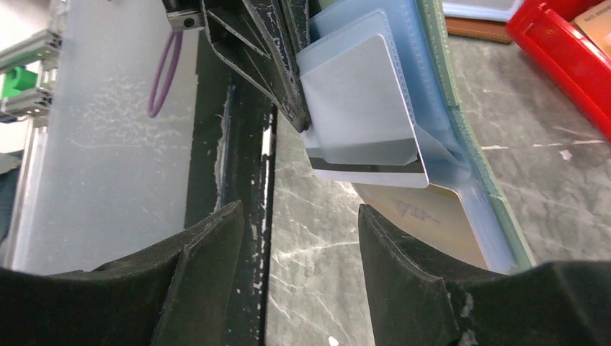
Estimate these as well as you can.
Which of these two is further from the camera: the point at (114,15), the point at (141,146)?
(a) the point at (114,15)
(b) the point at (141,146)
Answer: (a)
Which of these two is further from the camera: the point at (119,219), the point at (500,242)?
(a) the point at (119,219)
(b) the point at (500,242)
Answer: (a)
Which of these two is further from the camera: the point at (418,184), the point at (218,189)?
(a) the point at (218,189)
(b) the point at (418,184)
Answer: (a)
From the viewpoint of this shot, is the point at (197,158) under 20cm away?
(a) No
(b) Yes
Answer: (a)
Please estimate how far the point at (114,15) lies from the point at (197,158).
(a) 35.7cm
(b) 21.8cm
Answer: (a)
